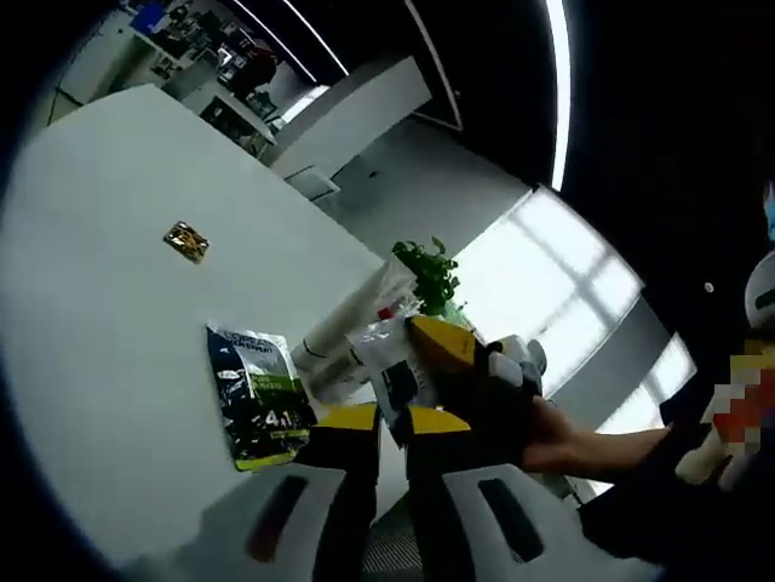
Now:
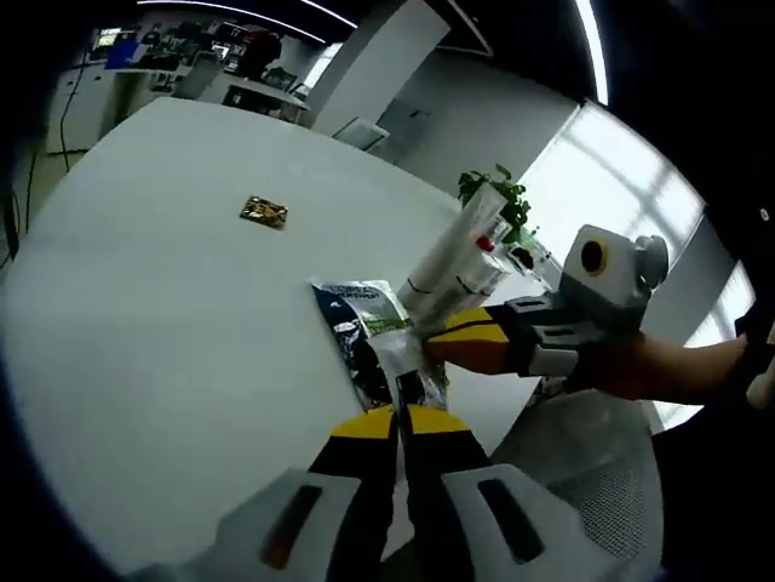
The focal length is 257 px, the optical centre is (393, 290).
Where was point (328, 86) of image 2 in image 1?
[301, 127]
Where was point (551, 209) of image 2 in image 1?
[483, 287]
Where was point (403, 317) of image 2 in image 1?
[293, 376]
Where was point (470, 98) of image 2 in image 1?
[428, 169]
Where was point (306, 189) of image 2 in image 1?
[236, 228]
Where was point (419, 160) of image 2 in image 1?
[368, 222]
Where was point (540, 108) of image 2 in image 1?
[492, 189]
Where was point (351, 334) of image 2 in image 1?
[234, 383]
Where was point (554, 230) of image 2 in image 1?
[480, 307]
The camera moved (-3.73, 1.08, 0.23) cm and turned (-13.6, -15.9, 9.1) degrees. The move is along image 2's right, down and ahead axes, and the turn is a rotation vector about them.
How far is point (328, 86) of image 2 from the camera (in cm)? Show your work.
Match in image 1: (301, 127)
Lens distortion: too large to triangulate
Depth by eye: about 210.9 cm
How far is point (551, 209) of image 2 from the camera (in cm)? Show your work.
Match in image 1: (483, 287)
Lens distortion: too large to triangulate
Depth by eye: about 209.7 cm
